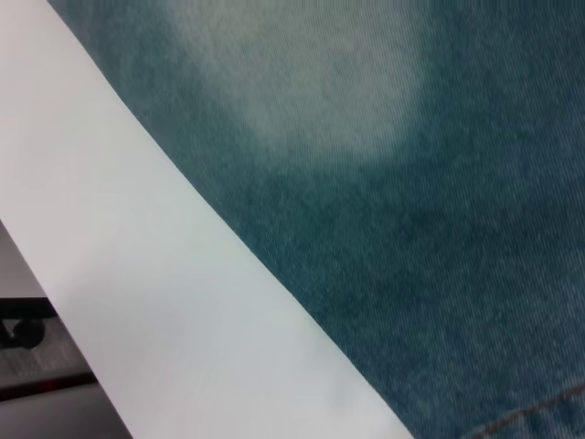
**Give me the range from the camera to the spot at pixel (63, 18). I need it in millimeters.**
Around 323 mm.

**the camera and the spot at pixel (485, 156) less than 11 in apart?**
Yep.

